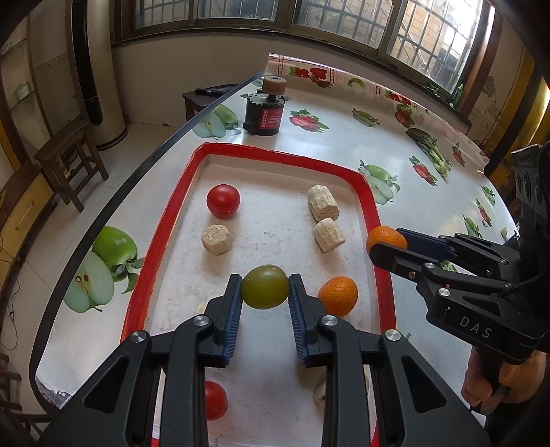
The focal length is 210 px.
* **spatial distance the spot at pixel x=411, y=293 to the green fruit located at x=265, y=286 (cm):** 19.0
* **direct distance the red-rimmed white tray located at x=165, y=220–the spot at pixel x=399, y=381 (cm):** 18.8
* **the green fruit located at x=265, y=286 z distance from camera (cm):** 10.9
* **the red-rimmed white tray located at x=165, y=220 or the spot at pixel x=317, y=221 farther away:** spot at pixel x=317, y=221
* **farther object (the spot at pixel x=411, y=293 | the spot at pixel x=133, y=91):** spot at pixel x=133, y=91
* **the spot at pixel x=203, y=61 distance from lens (cm):** 107.3
* **distance from the spot at pixel x=203, y=61 to the spot at pixel x=133, y=91 (cm):** 75.4
